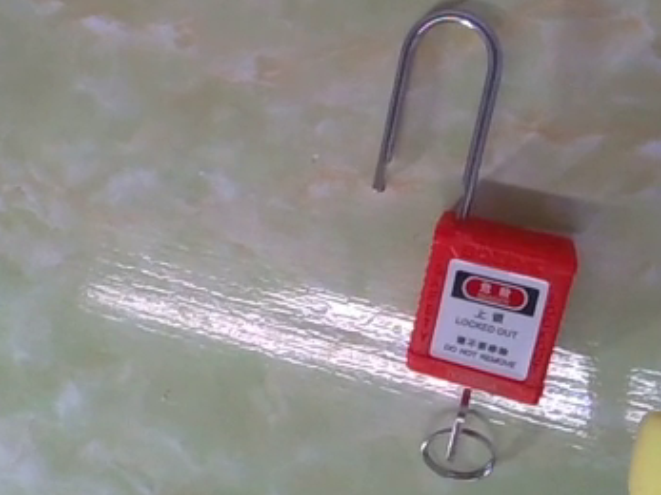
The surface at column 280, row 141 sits 235 mm from the camera.
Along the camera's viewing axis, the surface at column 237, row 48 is 229 mm out.
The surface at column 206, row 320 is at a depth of 262 mm.
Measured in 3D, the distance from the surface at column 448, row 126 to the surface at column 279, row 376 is 104 mm.
